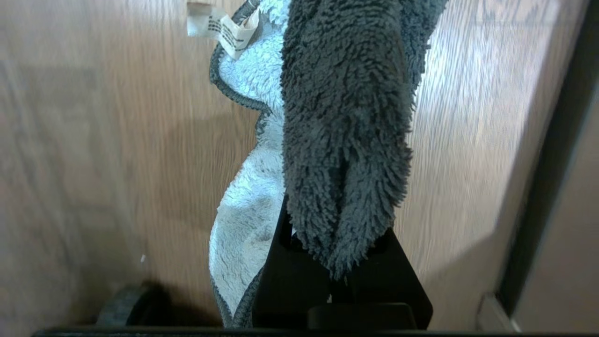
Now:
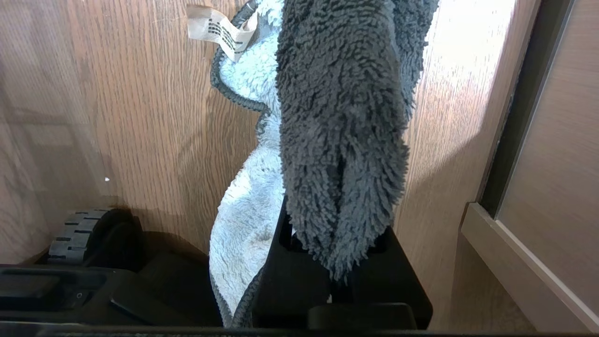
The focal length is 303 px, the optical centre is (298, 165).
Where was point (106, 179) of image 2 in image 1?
[142, 259]
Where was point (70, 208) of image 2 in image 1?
[109, 281]
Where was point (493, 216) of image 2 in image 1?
[510, 313]
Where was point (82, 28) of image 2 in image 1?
[131, 137]
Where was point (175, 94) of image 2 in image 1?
[207, 192]
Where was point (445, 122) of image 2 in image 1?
[460, 221]
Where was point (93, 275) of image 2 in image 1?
out of view
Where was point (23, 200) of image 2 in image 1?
[69, 272]
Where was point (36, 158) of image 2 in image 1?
[84, 239]
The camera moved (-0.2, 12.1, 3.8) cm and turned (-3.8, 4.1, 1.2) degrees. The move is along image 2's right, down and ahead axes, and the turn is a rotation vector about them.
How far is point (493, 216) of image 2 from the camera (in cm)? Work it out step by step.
Same point in image 1: (510, 313)
Lens distortion: too large to triangulate
Depth by eye ~ 46.5 cm
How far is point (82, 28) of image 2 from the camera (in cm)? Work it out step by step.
Same point in image 1: (131, 137)
Lens distortion: small
Without the rotation = (131, 137) rotated by (3.8, -4.1, -1.2) degrees = (99, 119)
Disparity in y = 119 - 28 = 91 px
Pixels from centre = 119 - 165 = -46 px
Depth = (focal length * move down - pixels from centre * move ahead) / disparity = (303 * 12.1 - (-46) * 3.8) / 91 = (3666.3 - (-174.8)) / 91 = 3841.1 / 91 = 42.2 cm
